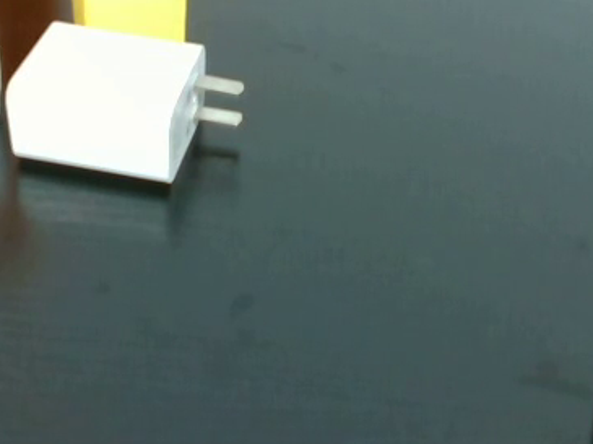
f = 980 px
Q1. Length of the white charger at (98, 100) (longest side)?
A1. It comes to about 9.4 cm.

